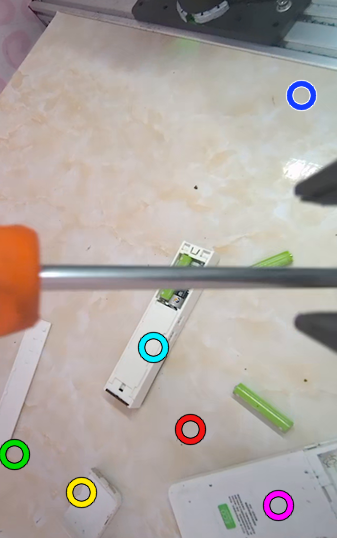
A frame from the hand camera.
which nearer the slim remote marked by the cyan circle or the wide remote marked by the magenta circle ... The wide remote
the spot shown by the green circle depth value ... 14.1 in
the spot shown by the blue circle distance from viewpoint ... 13.6 in
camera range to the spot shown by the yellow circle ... 12.7 in
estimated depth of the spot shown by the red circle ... 12.1 in
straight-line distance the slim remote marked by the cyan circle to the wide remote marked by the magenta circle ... 5.3 in
